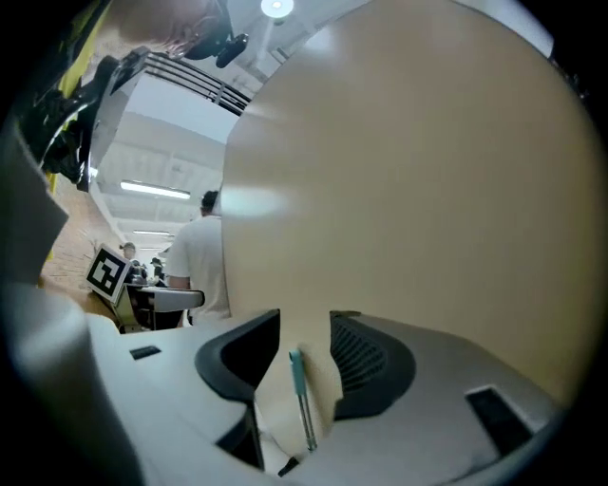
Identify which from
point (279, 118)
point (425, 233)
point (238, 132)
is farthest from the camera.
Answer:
point (238, 132)

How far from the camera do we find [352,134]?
14.9cm

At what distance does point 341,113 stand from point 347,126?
28 millimetres

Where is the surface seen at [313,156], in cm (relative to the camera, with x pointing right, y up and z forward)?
(1.2, 12.7, 19.4)

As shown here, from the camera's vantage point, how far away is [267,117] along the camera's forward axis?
11.18 inches

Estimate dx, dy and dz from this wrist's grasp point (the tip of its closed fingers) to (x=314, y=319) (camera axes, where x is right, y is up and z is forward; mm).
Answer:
(22, -66, 95)

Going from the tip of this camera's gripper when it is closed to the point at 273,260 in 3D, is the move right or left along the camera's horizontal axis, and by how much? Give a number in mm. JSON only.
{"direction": "left", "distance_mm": 53}

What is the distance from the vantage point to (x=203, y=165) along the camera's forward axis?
145.5cm

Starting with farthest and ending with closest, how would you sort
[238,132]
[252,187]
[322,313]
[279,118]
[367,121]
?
[238,132] → [252,187] → [279,118] → [322,313] → [367,121]

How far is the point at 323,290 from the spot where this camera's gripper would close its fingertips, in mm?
91

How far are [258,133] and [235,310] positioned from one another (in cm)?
54.1

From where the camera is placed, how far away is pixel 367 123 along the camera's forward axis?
135mm

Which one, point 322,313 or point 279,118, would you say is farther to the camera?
point 279,118

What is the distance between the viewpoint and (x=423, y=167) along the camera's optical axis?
104 mm

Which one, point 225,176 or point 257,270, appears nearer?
point 257,270

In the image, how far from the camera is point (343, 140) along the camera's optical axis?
0.159 meters

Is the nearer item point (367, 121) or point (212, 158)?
point (367, 121)

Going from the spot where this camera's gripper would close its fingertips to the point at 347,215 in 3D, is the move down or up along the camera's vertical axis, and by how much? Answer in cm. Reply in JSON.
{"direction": "up", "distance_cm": 8.3}

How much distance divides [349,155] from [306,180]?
0.238 feet

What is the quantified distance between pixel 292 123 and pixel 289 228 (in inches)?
7.82

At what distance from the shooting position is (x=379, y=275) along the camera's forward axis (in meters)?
0.140

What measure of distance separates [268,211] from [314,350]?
265 mm

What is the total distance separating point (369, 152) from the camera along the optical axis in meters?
0.139

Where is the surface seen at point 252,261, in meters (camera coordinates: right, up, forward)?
(-0.124, -0.047, 0.324)

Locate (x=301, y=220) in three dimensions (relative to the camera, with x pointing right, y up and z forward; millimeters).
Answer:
(-5, 31, 214)

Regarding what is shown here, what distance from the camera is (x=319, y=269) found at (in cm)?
19.3

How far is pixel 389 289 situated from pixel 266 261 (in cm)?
22.3
